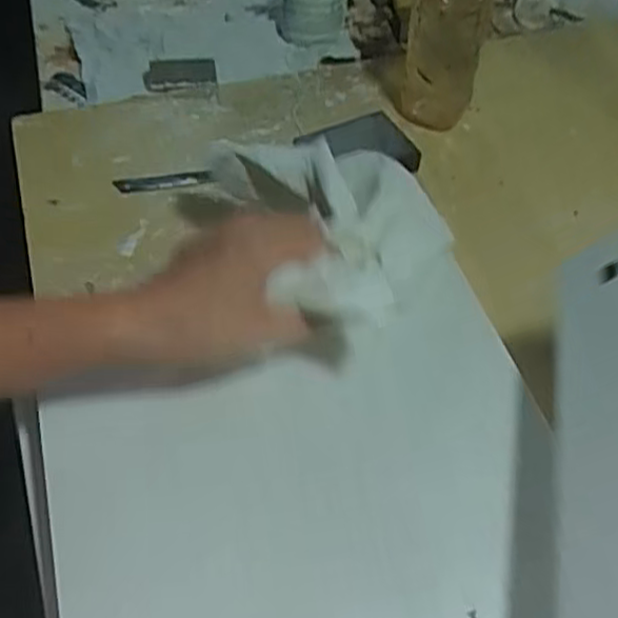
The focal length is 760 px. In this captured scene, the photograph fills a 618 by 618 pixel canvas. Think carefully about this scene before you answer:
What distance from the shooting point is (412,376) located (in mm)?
465

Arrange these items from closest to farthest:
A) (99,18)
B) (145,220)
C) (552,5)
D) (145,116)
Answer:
(145,220) < (145,116) < (99,18) < (552,5)

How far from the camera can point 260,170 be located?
1.816ft

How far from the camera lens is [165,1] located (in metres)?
0.857

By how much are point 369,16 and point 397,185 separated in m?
0.397

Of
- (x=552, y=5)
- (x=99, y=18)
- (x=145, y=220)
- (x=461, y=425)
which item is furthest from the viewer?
(x=552, y=5)

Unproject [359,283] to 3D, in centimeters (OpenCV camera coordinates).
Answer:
(3.1, -1.6, 46.9)

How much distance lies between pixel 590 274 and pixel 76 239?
1.494ft

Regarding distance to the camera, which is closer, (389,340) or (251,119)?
(389,340)

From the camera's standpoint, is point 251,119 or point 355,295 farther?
point 251,119

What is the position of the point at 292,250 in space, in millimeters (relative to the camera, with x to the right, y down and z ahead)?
(-10, -35, 453)

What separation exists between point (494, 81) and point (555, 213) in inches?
6.57

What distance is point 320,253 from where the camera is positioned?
462mm

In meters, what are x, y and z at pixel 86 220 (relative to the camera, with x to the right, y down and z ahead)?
(-0.202, -0.080, 0.689)

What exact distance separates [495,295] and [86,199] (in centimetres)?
38.1

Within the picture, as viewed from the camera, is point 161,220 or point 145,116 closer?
point 161,220

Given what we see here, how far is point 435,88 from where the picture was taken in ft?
2.251

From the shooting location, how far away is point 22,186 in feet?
2.210

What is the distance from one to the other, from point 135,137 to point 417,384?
1.327ft

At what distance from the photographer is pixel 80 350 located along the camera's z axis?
15.78 inches

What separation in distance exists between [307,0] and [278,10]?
49 mm

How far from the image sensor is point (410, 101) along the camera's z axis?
0.726 metres

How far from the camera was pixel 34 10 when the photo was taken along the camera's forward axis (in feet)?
3.213
